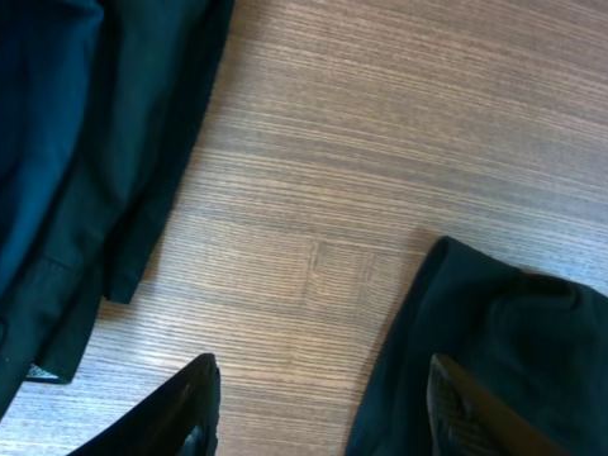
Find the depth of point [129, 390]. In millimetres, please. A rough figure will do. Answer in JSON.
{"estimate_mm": 258}
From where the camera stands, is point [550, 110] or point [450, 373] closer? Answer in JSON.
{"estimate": "point [450, 373]"}
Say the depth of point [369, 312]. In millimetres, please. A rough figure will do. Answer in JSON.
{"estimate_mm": 265}
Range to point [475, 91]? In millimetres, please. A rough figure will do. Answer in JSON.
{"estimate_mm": 258}
